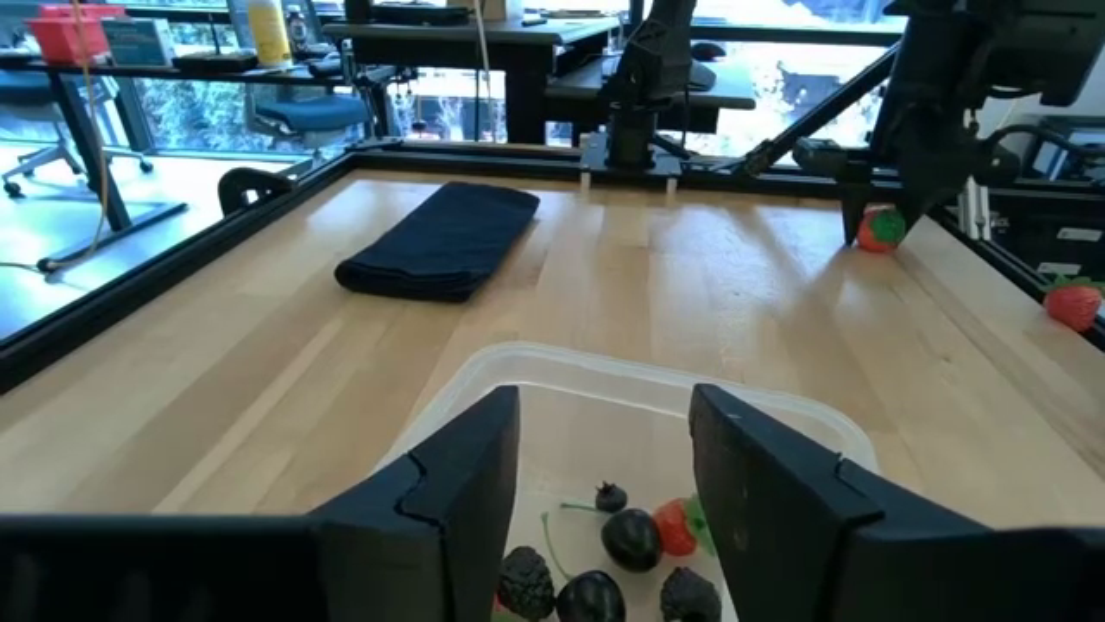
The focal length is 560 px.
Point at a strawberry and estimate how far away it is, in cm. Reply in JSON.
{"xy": [881, 235], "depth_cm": 54.7}
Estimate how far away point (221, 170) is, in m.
2.977
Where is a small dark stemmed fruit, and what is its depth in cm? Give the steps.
Pixel: (599, 590)
Edge pixels: (558, 596), (622, 596)
Size in the image = 622 - 558 = 64 px
Actual size ≈ 2.5 cm
Distance from the camera = focal length · actual size / size in the image = 560 · 2.5 / 64 = 21.9 cm
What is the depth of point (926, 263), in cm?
54.6
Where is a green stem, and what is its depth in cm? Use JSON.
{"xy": [565, 576], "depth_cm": 24.1}
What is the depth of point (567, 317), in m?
0.427
